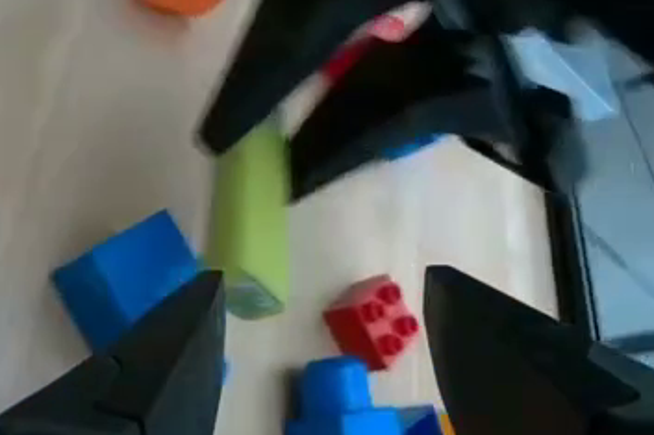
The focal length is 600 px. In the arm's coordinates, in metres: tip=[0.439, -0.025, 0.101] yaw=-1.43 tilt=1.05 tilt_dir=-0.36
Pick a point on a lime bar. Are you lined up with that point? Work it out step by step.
Lime bar: pixel (252, 230)
Going straight down, the gripper lands at: (67, 380)
Gap right in the picture ≈ 0.009 m
Gap up in the picture ≈ 0.025 m
Picture right, in the arm's axes = (cos(yaw), sin(yaw)) = (cos(-1.43), sin(-1.43)) = (0.140, -0.990)
Picture up, in the arm's axes = (-sin(yaw), cos(yaw)) = (0.990, 0.140)
Move = gap right · picture right + gap up · picture up = 0.009 · (0.140, -0.990) + 0.025 · (0.990, 0.140) = (0.026, -0.005) m
New position = tip + move = (0.439, -0.025) + (0.026, -0.005) = (0.465, -0.030) m
Distance to move = √(0.026² + (-0.005)²) = 0.026 m
Lined up (within 0.02 m)? 0.026 ≥ 0.02, so no
